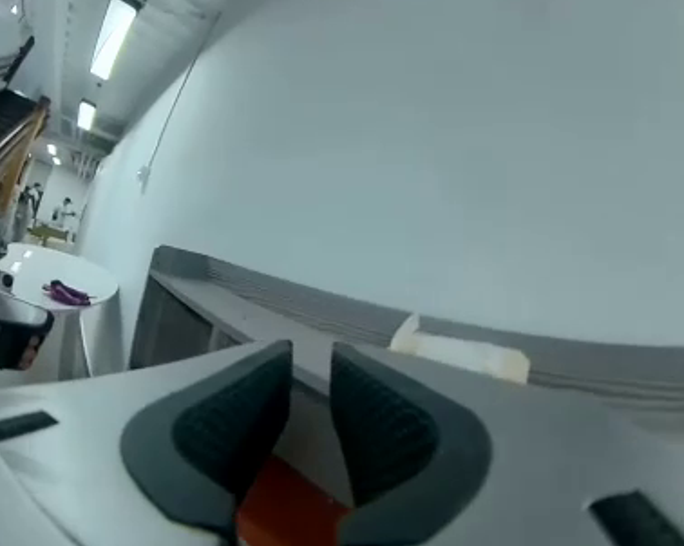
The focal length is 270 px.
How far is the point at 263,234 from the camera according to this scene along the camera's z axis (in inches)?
19.35

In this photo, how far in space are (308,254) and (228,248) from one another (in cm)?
23.4

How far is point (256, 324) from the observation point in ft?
1.051

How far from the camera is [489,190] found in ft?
0.890

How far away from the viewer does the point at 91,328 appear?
1.382 m

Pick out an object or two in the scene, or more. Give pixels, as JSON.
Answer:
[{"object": "pack", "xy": [464, 353]}]

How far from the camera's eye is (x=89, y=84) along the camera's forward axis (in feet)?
6.218

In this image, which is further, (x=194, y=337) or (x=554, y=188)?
(x=194, y=337)

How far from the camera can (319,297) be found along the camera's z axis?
0.377m

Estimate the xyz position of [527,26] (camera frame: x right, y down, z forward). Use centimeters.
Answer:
(26.4, -30.8, 23.1)

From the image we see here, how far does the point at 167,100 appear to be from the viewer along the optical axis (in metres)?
1.308

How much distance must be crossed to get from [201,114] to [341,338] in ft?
3.242

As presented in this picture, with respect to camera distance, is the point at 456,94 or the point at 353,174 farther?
the point at 353,174

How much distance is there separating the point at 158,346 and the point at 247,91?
0.716m

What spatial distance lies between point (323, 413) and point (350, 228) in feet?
0.821

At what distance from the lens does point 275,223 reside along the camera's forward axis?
18.73 inches

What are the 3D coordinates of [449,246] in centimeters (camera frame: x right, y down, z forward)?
(11.9, -2.6, 29.4)

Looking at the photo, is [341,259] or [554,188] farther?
[341,259]
